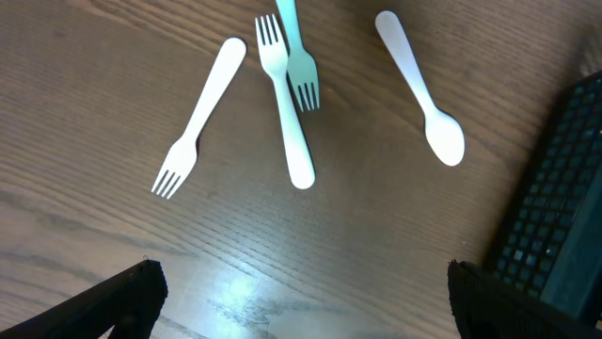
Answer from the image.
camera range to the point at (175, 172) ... 284 mm
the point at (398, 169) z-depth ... 290 mm
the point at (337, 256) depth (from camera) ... 288 mm
